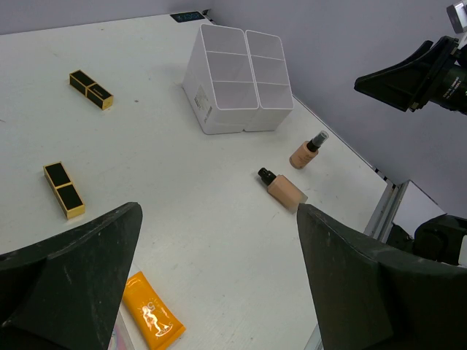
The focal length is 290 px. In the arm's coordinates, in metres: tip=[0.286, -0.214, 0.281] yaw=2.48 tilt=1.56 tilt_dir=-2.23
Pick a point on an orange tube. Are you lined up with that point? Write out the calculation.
Orange tube: at (159, 326)
Going straight down, the gripper lands at: (140, 314)
Gap right in the picture ≈ 0.023 m
Gap up in the picture ≈ -0.010 m
Picture right, in the arm's axes = (cos(yaw), sin(yaw)) = (cos(2.48), sin(2.48)) = (-0.789, 0.614)
Picture up, in the arm's axes = (-sin(yaw), cos(yaw)) = (-0.614, -0.789)
Move = gap right * picture right + gap up * picture up = 0.023 * (-0.789, 0.614) + (-0.010) * (-0.614, -0.789) = (-0.012, 0.022) m
New position = tip + move = (0.286, -0.214) + (-0.012, 0.022) = (0.274, -0.192) m
Length of the move = sqrt((-0.012)^2 + 0.022^2) = 0.025 m
Lined up (within 0.02 m)? 0.025 >= 0.02, so no
